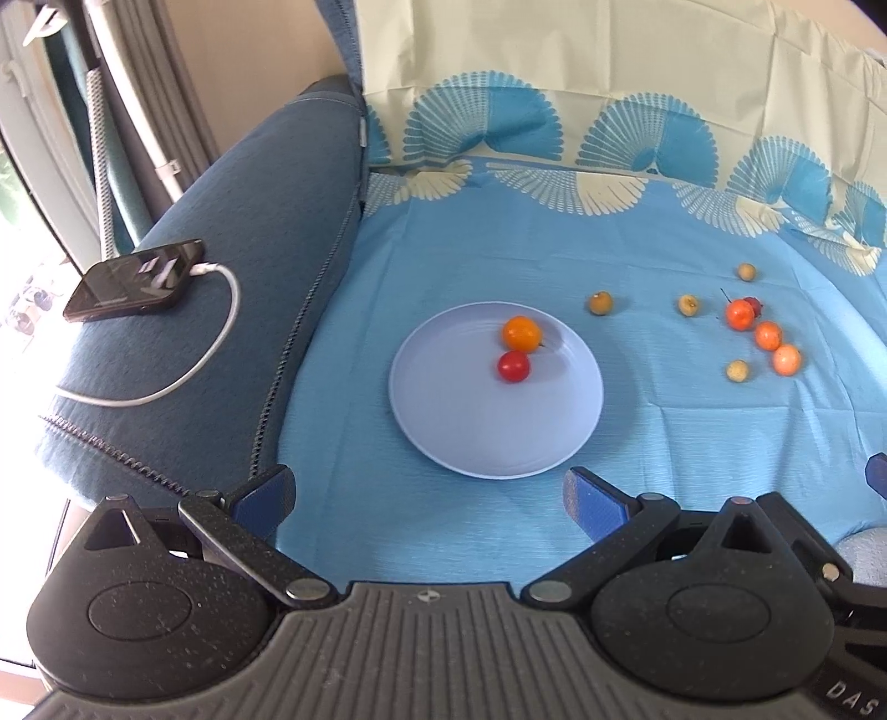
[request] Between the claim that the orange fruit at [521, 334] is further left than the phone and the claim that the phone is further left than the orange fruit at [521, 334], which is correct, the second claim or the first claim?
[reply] the second claim
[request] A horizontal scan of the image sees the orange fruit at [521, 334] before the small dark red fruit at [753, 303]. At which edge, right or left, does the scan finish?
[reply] right
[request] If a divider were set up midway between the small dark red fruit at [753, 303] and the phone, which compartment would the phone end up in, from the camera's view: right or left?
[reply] left
